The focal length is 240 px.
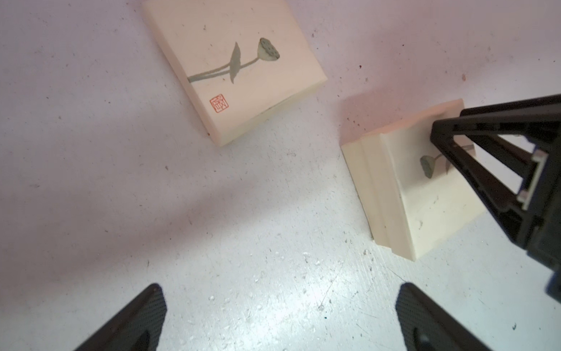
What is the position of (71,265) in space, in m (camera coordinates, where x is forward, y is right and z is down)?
(0.145, -0.124, 0.050)

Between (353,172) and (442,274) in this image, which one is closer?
(353,172)

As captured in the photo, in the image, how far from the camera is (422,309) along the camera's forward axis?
0.266 feet

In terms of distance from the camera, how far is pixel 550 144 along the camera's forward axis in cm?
10.7

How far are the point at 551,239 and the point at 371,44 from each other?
7.48 inches

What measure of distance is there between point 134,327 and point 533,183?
0.174 m

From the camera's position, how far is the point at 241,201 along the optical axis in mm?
179

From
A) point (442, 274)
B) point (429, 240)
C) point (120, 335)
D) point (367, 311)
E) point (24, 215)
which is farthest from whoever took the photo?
point (442, 274)

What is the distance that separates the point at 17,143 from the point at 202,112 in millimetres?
109

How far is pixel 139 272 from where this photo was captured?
156mm

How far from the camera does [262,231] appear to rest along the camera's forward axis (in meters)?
0.182

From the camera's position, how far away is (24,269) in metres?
0.138

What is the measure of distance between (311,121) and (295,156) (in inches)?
1.28

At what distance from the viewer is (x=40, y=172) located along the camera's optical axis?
143 millimetres

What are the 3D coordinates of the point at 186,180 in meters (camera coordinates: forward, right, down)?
(0.168, -0.065, 0.003)

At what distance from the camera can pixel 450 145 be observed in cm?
16.1

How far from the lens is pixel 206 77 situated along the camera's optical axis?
142 millimetres

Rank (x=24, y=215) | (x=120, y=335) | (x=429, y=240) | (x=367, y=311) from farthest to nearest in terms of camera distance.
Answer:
(x=367, y=311) → (x=429, y=240) → (x=24, y=215) → (x=120, y=335)

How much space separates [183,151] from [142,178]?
3.0 cm

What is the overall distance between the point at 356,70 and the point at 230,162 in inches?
5.56

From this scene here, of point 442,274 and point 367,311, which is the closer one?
point 367,311

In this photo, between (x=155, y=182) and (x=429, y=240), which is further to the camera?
(x=429, y=240)

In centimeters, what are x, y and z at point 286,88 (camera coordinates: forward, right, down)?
(15.7, 0.4, -5.4)
